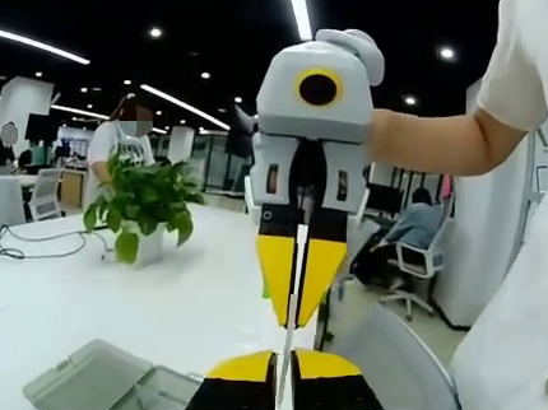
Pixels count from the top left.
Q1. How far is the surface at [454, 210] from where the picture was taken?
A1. About 235.2cm from the camera.

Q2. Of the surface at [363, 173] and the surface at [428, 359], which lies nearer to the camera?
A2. The surface at [363, 173] is in front.

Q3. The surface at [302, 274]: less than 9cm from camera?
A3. no

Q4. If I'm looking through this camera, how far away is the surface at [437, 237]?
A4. The surface at [437, 237] sits about 210.3cm away.

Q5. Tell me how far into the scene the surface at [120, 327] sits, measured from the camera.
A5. That's 38.9cm.

